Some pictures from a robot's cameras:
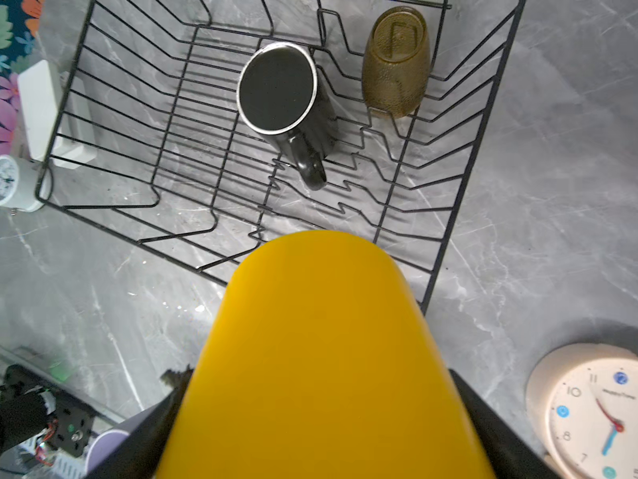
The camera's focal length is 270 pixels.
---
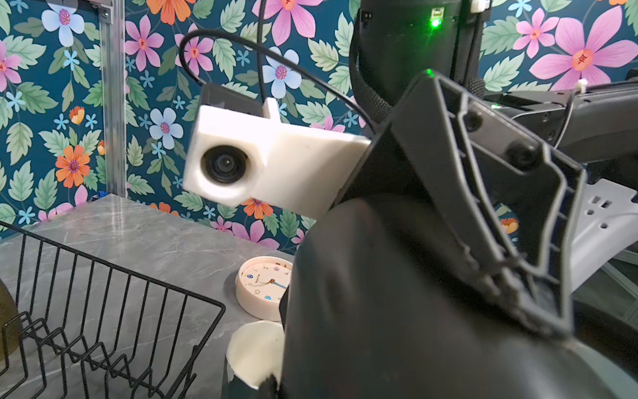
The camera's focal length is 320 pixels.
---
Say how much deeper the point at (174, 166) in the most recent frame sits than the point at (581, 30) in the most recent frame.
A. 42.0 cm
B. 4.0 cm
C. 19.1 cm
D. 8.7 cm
C
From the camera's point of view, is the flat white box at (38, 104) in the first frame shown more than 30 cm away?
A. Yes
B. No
A
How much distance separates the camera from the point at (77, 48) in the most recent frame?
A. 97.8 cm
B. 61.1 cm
B
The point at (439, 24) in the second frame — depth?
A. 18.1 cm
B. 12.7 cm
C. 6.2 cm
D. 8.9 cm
A
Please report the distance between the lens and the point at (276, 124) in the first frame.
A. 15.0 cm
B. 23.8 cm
B
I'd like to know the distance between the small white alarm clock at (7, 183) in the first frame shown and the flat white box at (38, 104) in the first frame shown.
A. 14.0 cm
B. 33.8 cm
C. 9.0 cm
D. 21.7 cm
A
